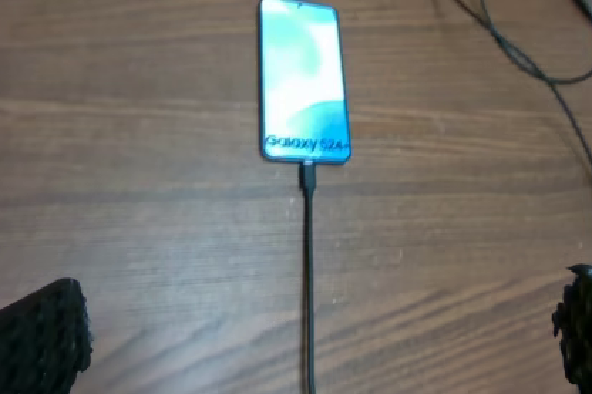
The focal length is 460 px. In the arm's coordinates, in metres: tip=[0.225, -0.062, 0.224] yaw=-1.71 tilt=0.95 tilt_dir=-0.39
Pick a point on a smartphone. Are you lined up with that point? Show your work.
Smartphone: at (303, 87)
Spot straight below the gripper: (182, 341)
Gap right in the image ≈ 0.074 m
Gap up in the image ≈ 0.201 m
Image right, in the arm's axes = (cos(yaw), sin(yaw)) = (cos(-1.71), sin(-1.71)) = (-0.139, -0.990)
Image up, in the arm's axes = (-sin(yaw), cos(yaw)) = (0.990, -0.139)
Move = gap right × image right + gap up × image up = 0.074 × (-0.139, -0.990) + 0.201 × (0.990, -0.139) = (0.189, -0.101) m
Goal = tip + move = (0.225, -0.062) + (0.189, -0.101) = (0.414, -0.163) m
Distance to move = √(0.189² + (-0.101)²) = 0.214 m
Lined up (within 0.02 m)? 0.214 ≥ 0.02, so no
